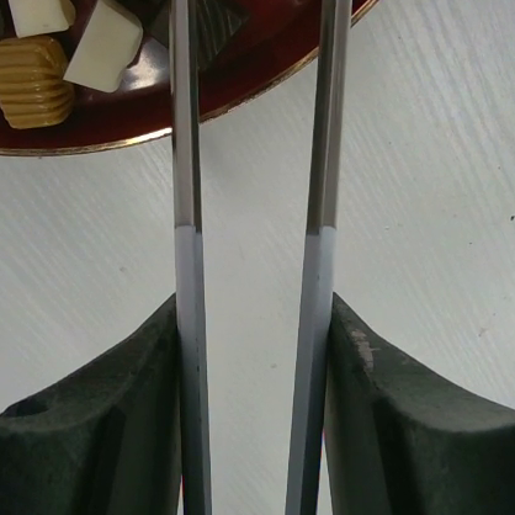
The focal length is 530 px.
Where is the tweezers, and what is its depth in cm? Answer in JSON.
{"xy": [306, 380], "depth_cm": 10.8}
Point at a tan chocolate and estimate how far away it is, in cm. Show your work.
Pixel: (26, 59)
Endpoints: (23, 38), (41, 125)
Size in the image = sqrt((41 - 23)**2 + (125 - 38)**2) = 89 px
True size ~ 2.7 cm
Depth = focal length * true size / size in the image = 530 * 2.7 / 89 = 16.1 cm
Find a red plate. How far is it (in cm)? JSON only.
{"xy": [117, 118], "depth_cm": 18.4}
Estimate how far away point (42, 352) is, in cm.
25.1
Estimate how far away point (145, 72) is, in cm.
18.8
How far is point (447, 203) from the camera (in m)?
0.22
